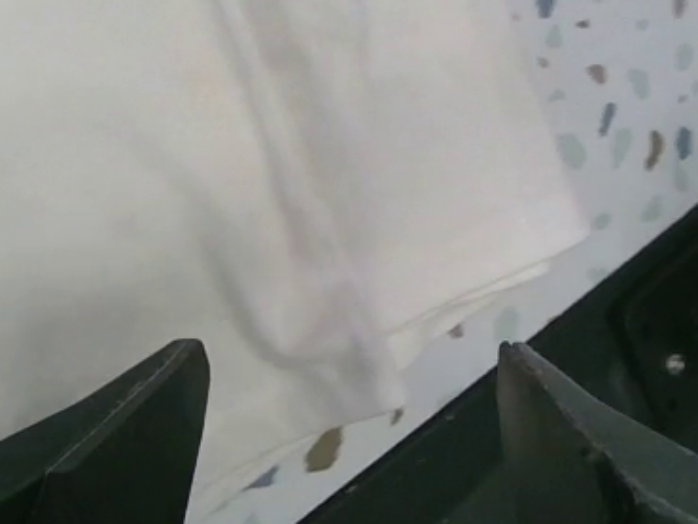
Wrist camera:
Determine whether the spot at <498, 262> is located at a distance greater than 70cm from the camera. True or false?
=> False
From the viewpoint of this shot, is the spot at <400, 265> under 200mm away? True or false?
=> False
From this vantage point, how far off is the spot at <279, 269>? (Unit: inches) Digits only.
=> 9.5
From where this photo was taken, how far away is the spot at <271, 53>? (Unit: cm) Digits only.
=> 23.6
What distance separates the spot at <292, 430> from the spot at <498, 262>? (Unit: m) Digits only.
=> 0.103
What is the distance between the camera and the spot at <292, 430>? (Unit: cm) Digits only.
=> 24.0
